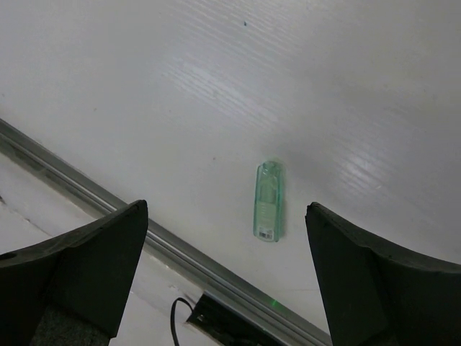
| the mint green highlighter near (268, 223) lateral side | Right |
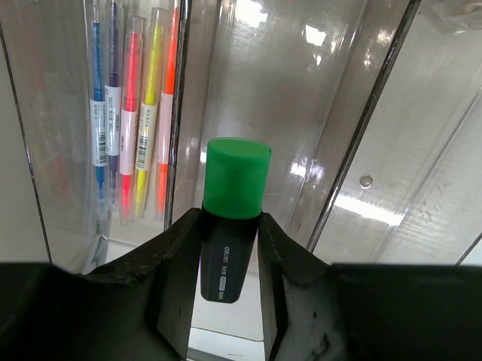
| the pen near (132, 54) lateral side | Left |
